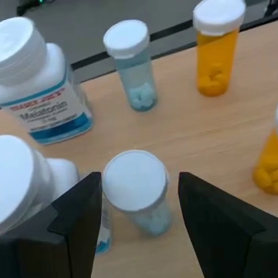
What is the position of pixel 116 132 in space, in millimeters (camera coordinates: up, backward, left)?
(5, -186, 17)

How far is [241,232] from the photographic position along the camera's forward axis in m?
0.063

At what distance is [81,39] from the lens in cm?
169.5

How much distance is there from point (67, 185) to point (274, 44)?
19.1 cm

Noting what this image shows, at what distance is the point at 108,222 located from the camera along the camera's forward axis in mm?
143

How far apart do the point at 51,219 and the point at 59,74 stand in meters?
0.103

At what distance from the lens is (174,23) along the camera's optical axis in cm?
157.5

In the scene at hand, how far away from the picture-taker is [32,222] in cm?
6.1

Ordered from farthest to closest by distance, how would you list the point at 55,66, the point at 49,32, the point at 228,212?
the point at 49,32 → the point at 55,66 → the point at 228,212

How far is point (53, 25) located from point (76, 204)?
2101 mm

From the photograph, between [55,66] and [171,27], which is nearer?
[55,66]

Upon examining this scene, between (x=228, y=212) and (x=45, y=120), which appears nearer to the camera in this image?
(x=228, y=212)

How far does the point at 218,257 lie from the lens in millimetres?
75

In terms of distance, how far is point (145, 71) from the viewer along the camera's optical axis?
0.536 ft

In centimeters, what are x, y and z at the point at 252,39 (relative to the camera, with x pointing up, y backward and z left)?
(7.9, -20.8, -9.0)

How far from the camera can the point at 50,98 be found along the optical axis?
0.150m

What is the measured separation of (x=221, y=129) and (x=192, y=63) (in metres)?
0.065

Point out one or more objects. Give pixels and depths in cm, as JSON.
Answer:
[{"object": "pale blue bottle", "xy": [137, 191], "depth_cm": 9.7}]
